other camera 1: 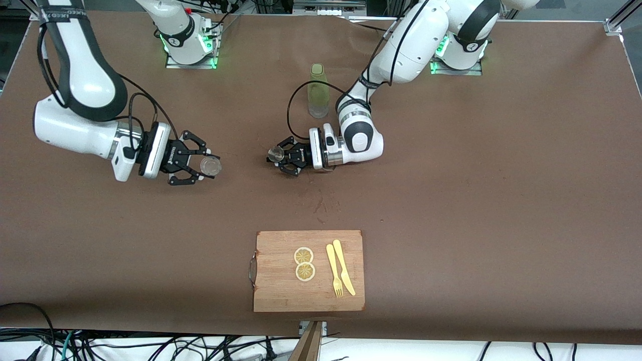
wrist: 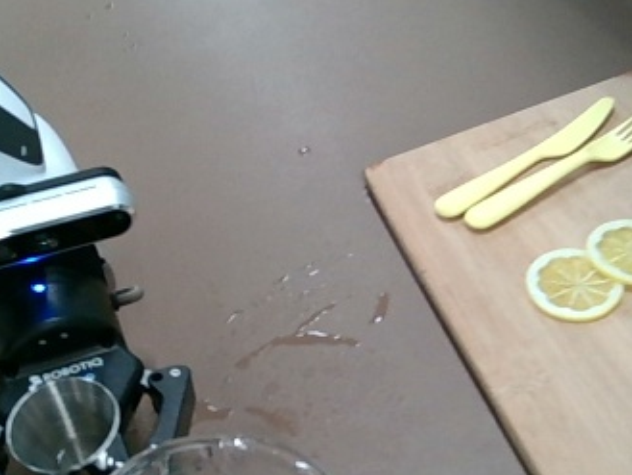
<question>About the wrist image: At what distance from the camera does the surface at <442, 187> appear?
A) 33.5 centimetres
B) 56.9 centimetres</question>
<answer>B) 56.9 centimetres</answer>
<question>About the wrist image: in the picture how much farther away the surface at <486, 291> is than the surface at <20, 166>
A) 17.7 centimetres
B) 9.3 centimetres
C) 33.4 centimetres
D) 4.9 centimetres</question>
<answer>B) 9.3 centimetres</answer>
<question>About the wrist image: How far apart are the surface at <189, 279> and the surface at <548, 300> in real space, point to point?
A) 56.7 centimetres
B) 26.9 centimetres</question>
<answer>B) 26.9 centimetres</answer>
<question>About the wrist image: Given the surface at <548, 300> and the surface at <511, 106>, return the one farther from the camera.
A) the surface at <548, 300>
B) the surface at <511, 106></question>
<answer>B) the surface at <511, 106></answer>
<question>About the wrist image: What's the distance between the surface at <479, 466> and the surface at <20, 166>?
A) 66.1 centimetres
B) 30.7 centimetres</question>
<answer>B) 30.7 centimetres</answer>
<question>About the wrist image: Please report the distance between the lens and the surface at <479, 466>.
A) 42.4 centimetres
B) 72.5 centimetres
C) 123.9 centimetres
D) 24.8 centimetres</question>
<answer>A) 42.4 centimetres</answer>
